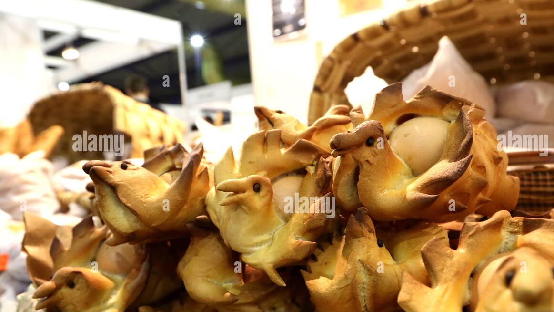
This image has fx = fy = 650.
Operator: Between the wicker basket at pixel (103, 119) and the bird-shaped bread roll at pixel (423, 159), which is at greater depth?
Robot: the wicker basket
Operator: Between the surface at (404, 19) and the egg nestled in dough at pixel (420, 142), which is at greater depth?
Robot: the surface at (404, 19)
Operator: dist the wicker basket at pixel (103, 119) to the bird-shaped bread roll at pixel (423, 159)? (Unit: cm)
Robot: about 124 centimeters
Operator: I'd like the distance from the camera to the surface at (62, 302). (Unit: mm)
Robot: about 672 millimeters
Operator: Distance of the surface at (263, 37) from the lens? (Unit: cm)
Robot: about 183 centimeters
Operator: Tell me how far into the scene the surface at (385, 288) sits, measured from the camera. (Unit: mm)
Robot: about 503 millimeters
